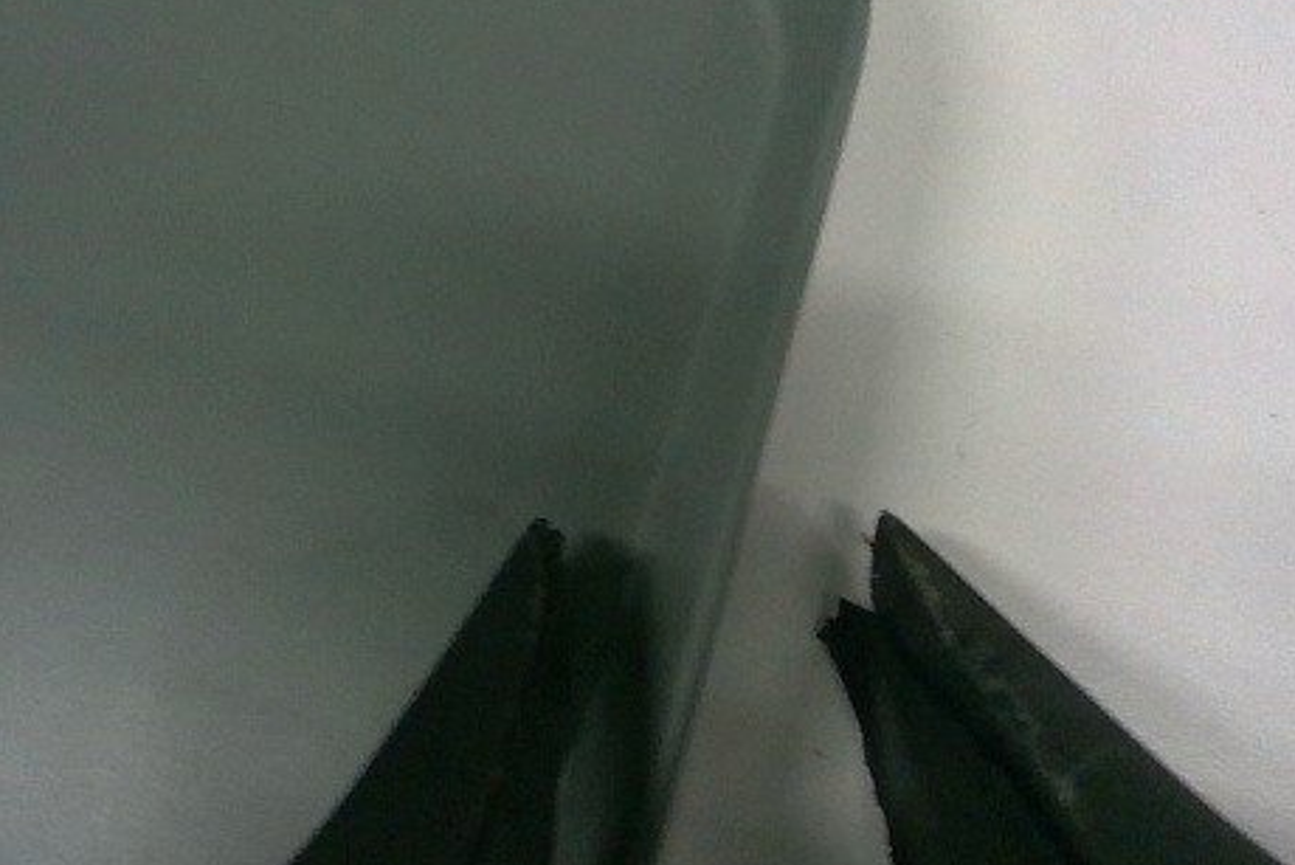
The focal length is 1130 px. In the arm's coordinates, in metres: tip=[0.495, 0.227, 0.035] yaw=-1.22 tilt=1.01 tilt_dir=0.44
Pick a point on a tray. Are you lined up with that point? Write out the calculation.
Tray: at (190, 226)
Going straight down, the gripper lands at: (701, 553)
Gap right in the image ≈ -0.055 m
Gap up in the image ≈ 0.036 m
Image right, in the arm's axes = (cos(yaw), sin(yaw)) = (cos(-1.22), sin(-1.22)) = (0.344, -0.939)
Image up, in the arm's axes = (-sin(yaw), cos(yaw)) = (0.939, 0.344)
Move = gap right * image right + gap up * image up = -0.055 * (0.344, -0.939) + 0.036 * (0.939, 0.344) = (0.015, 0.064) m
New position = tip + move = (0.495, 0.227) + (0.015, 0.064) = (0.510, 0.291) m
Length of the move = sqrt(0.015^2 + 0.064^2) = 0.066 m
Lined up (within 0.02 m)? 0.066 >= 0.02, so no
